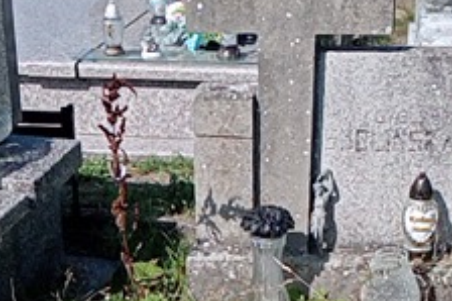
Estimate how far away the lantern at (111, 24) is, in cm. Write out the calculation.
Edges: (112, 0), (113, 55)
Physical size ≈ 27.6 cm
Size in pixels = √((113 - 112)² + (55 - 0)²) = 55 px
Focal length ≈ 1040 px
Distance from the camera = focal length · physical size / size in pixels = 1040 · 27.6 / 55 = 521.9 cm
